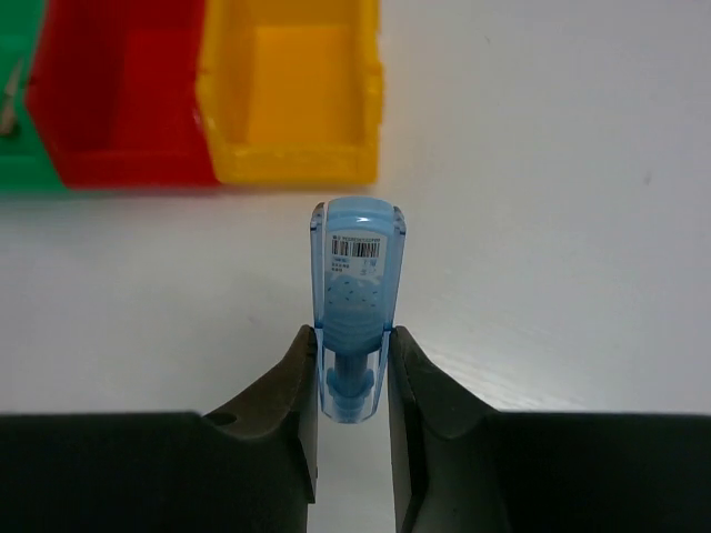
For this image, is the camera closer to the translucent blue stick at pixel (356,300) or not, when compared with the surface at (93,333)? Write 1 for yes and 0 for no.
1
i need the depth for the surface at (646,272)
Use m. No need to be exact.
0.31m.
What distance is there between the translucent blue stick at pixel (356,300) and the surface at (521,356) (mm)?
218mm.
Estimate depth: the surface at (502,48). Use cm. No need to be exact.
37cm.
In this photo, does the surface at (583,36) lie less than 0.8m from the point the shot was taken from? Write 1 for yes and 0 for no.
1
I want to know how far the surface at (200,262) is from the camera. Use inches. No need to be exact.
13in.
